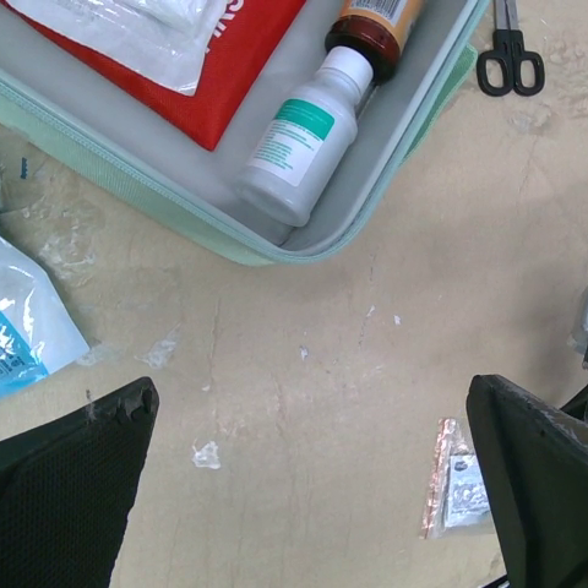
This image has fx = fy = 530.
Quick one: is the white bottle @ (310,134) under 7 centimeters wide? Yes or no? Yes
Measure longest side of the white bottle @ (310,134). Along its longest axis, the white bottle @ (310,134) measures 10.3 centimeters.
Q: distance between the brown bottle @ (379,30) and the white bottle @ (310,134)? The segment joining the brown bottle @ (379,30) and the white bottle @ (310,134) has a length of 7.5 centimeters.
